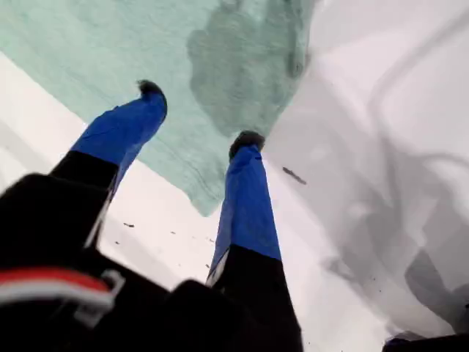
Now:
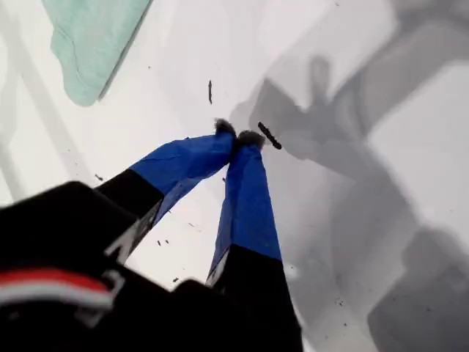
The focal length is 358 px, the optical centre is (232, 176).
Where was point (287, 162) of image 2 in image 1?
[315, 182]
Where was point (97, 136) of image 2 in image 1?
[123, 195]
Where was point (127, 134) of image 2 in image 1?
[156, 187]
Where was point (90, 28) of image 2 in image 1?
[96, 107]
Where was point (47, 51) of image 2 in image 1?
[49, 132]
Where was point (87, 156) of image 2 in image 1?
[116, 213]
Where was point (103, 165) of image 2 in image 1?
[136, 217]
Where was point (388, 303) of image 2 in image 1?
[419, 262]
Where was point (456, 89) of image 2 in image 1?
[435, 111]
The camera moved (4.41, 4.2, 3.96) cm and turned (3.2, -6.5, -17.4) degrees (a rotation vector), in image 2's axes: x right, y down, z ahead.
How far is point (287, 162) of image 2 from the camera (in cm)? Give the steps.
Match in image 1: (315, 182)
Lens distortion: small
With the camera's turn undone = (315, 182) rotated by (-3.2, 6.5, 17.4) degrees = (350, 234)
Parallax in y = 234 - 162 = 72 px
Pixels from centre = 234 - 176 = 58 px
Depth = (focal length * move down - pixels from centre * move ahead) / parallax = (358 * 4.2 - 58 * 3.96) / 72 = (1503.6 - 229.68) / 72 = 1273.92 / 72 = 17.7 cm
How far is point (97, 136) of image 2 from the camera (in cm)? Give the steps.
Match in image 1: (123, 195)
Lens distortion: small
With the camera's turn undone = (123, 195) rotated by (-3.2, 6.5, 17.4) degrees = (162, 187)
Parallax in x = 162 - 97 = 65 px
Pixels from centre = 162 - 232 = -70 px
Depth = (focal length * move right - pixels from centre * move ahead) / parallax = (358 * 4.41 - (-70) * 3.96) / 65 = (1578.78 - (-277.2)) / 65 = 1855.98 / 65 = 28.6 cm
